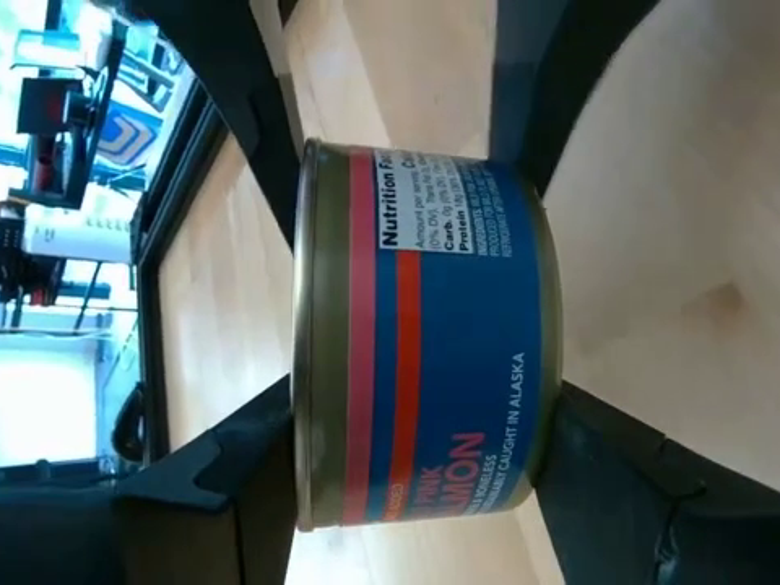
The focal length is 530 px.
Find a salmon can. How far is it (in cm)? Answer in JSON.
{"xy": [421, 332], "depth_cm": 7.9}
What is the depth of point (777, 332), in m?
0.125
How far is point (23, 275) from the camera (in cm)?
223.0
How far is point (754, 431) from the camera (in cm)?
12.6
